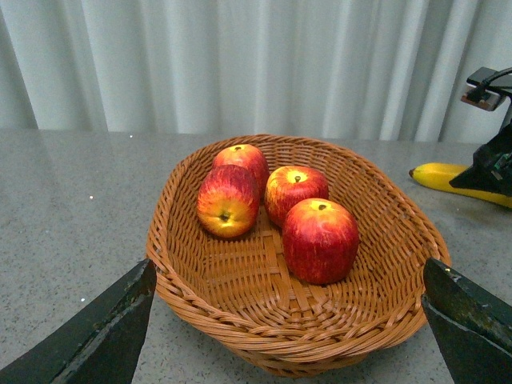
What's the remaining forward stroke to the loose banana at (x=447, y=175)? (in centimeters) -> 33.1
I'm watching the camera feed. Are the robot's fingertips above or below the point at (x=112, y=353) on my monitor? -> above
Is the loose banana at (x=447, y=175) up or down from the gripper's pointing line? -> down
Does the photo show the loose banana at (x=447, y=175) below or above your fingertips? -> above
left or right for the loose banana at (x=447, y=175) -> right
